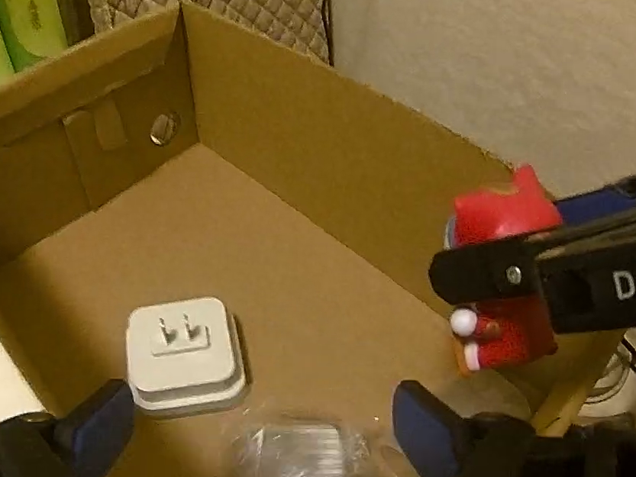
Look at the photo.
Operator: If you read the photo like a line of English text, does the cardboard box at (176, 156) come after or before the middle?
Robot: before
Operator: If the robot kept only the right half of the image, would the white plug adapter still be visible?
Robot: no
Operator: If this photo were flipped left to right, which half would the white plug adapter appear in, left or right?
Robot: right
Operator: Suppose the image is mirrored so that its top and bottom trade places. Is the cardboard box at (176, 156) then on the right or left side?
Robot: left
